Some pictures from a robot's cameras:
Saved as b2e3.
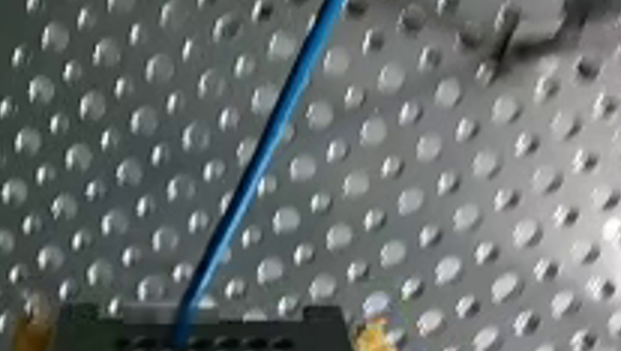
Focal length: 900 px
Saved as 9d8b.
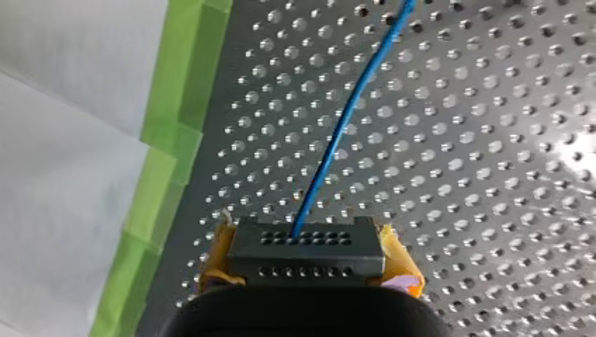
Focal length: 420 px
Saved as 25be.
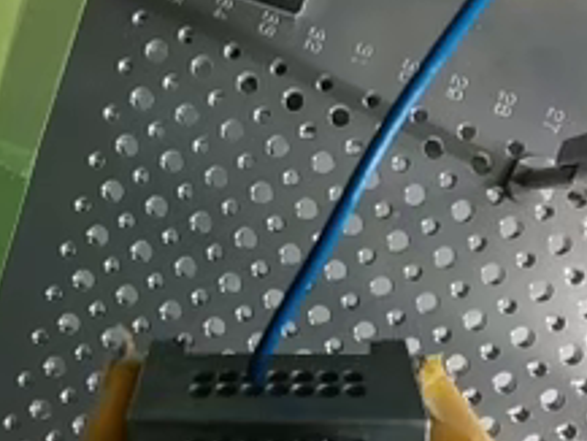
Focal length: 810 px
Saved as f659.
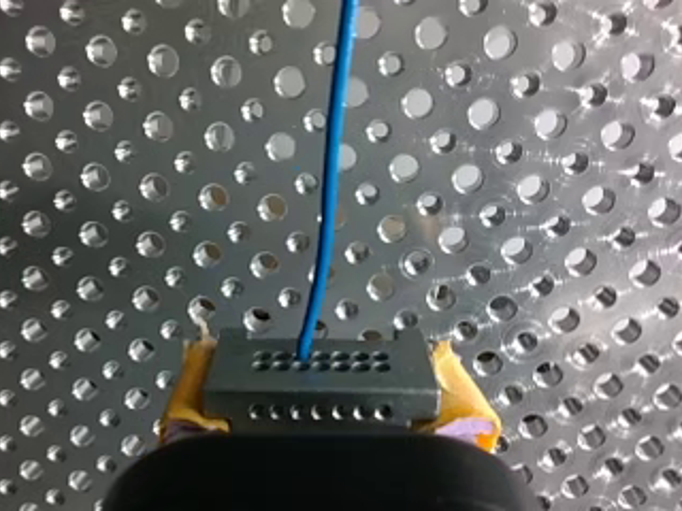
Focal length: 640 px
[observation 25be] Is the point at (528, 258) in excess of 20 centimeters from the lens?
yes

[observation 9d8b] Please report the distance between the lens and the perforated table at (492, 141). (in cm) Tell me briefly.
Roughly 29.5 centimeters.

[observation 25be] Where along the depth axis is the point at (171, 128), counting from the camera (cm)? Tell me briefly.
33.9 centimeters.

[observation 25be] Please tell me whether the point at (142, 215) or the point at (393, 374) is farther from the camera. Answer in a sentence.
The point at (142, 215) is the more distant one.

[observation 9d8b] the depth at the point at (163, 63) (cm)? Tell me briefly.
Roughly 33.6 centimeters from the viewpoint.

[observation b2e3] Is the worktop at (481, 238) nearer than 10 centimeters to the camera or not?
no

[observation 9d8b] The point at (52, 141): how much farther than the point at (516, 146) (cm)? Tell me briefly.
Roughly 8.4 centimeters.

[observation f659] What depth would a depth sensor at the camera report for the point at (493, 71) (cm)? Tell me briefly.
About 19.6 centimeters.

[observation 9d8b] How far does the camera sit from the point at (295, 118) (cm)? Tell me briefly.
Somewhere near 32.1 centimeters.

